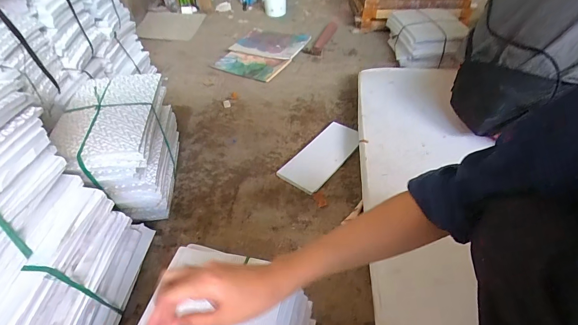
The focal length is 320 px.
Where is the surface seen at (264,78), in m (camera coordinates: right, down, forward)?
(-0.092, -0.321, 1.242)

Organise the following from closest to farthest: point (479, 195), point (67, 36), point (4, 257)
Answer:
point (479, 195), point (4, 257), point (67, 36)

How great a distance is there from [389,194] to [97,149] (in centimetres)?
63.4

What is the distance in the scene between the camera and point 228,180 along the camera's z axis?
2.815ft

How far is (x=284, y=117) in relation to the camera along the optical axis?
104.5 centimetres

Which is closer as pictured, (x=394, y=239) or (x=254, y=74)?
(x=394, y=239)

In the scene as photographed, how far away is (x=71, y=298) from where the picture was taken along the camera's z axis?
490 millimetres

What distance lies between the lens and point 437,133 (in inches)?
34.84

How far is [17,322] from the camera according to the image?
40.7 centimetres

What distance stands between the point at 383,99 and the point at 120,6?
2.841 ft

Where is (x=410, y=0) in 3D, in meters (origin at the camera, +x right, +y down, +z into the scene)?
(0.577, -0.772, 1.542)

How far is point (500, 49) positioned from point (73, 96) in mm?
1003

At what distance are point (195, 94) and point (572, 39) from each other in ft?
3.457

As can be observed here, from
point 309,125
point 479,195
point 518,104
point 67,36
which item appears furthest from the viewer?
point 309,125

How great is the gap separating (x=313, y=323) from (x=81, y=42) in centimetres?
87.0

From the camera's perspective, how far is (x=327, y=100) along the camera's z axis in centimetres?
113.4

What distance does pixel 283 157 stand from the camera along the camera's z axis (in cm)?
91.7

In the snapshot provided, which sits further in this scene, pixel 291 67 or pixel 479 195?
pixel 291 67

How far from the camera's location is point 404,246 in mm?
370

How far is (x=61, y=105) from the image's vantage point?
0.766 m

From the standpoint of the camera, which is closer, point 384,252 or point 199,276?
point 199,276

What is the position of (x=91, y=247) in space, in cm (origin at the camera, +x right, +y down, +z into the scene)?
(-33.5, 14.4, 55.1)

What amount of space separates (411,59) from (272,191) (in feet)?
2.508
